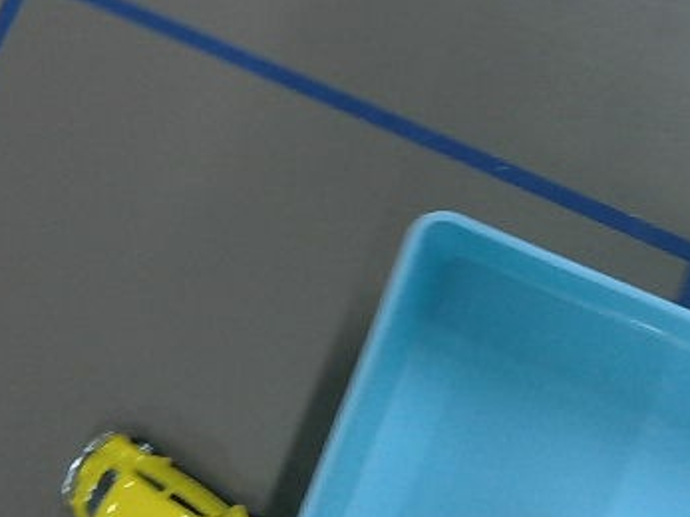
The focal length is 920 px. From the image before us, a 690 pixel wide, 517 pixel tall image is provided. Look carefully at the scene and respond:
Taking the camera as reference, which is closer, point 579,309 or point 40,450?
point 579,309

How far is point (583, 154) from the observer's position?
44.2 cm

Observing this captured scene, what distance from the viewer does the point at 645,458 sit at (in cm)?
42.9

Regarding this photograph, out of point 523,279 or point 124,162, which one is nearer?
point 523,279

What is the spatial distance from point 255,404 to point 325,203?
103mm

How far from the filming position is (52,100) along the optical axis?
0.480 meters

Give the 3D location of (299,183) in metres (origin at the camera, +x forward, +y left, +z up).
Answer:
(0.462, 0.023, 0.038)

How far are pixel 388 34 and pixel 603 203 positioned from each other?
0.450 ft

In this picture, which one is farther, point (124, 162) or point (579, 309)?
point (124, 162)

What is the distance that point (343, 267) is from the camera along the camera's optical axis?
456mm

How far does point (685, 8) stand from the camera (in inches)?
17.29

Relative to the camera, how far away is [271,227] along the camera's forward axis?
1.517 feet

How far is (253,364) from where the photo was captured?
458 mm

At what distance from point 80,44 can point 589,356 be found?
0.301 m

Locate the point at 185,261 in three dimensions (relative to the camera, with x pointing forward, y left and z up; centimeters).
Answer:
(46.8, 7.9, -0.1)

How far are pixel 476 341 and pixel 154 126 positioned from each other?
7.68 inches

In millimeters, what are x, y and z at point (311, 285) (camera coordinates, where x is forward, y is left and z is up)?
(457, 16, -13)

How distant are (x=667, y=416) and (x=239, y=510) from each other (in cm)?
20.5

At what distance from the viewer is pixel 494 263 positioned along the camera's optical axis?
0.428m

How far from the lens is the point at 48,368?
474mm

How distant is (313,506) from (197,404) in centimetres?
10.2
